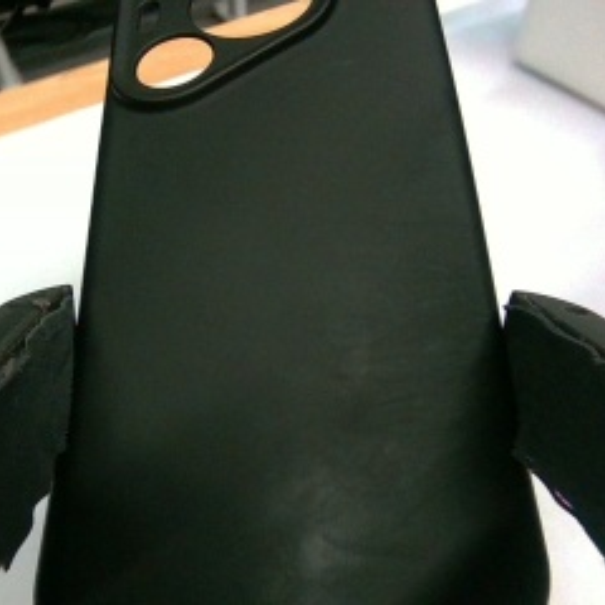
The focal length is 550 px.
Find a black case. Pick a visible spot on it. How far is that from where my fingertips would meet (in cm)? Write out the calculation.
Where the fingertips would meet: at (283, 340), depth: about 11.4 cm
Black case: at (286, 472), depth: about 7.8 cm
Ahead = object depth - fingertip depth = 7.8 - 11.4 = -3.6 cm
Right of the fingertips: about -0.3 cm
Down from the fingertips: about 1.7 cm
Straight-line distance = sqrt(ahead^2 + right^2 + down^2) = sqrt((-3.6)^2 + (-0.3)^2 + 1.7^2) = 4.0 cm
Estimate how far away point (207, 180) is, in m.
0.095
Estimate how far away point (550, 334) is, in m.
0.074
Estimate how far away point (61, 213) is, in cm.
29.9
